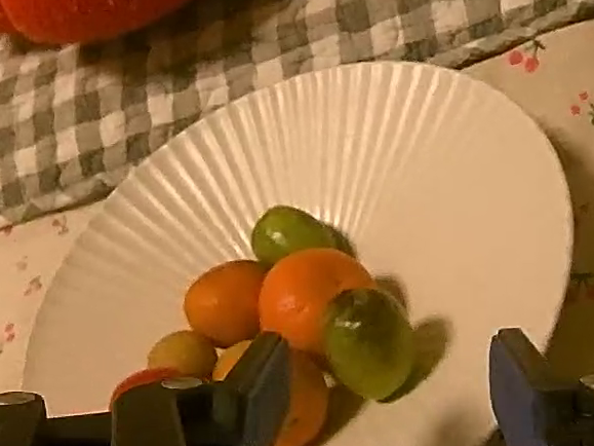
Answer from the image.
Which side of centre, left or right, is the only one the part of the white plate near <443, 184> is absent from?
Left
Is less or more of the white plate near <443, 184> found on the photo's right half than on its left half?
More
